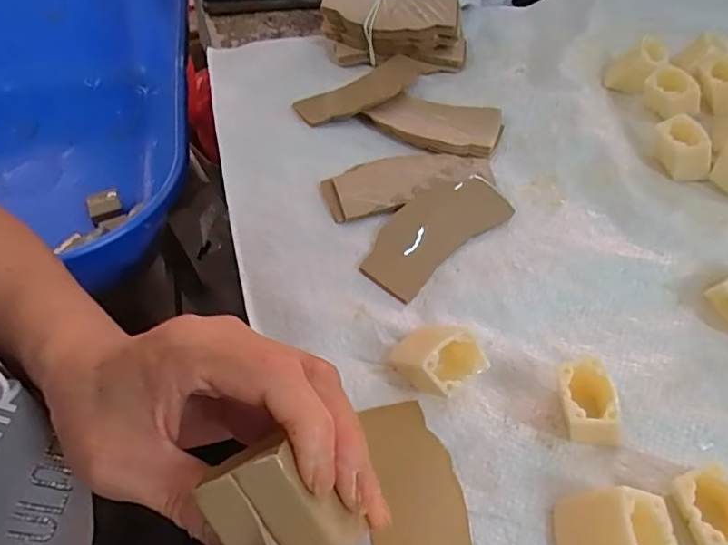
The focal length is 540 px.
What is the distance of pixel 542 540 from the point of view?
0.26 meters

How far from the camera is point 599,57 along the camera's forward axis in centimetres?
46.5

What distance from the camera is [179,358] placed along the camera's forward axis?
0.18 m

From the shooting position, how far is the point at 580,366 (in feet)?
0.88

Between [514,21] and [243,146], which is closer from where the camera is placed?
[243,146]

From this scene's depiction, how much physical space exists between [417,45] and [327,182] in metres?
0.17

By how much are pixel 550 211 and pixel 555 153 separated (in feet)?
0.19

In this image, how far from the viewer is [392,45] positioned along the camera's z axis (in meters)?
0.46

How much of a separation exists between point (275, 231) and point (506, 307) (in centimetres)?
15.9

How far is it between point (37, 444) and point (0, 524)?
33mm

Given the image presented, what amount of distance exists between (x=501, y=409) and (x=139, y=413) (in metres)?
0.19

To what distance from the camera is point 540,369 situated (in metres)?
0.31

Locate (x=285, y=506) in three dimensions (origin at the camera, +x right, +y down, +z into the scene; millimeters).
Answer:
(-24, 72, 165)

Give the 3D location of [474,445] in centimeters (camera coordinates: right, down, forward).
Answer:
(5.8, 9.0, 28.0)

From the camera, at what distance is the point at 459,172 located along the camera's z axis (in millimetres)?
389

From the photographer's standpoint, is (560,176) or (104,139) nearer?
(560,176)

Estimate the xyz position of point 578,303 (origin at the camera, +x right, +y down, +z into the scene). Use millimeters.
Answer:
(133, 19, 331)

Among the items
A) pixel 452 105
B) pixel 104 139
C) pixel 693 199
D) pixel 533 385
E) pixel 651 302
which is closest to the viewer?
pixel 533 385

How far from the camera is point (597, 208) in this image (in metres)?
0.37

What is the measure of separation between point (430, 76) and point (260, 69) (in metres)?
0.14

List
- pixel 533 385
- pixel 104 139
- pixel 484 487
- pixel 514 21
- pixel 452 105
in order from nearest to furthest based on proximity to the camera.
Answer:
pixel 484 487, pixel 533 385, pixel 452 105, pixel 514 21, pixel 104 139

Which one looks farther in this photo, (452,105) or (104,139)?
(104,139)

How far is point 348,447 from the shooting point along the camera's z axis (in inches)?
7.03
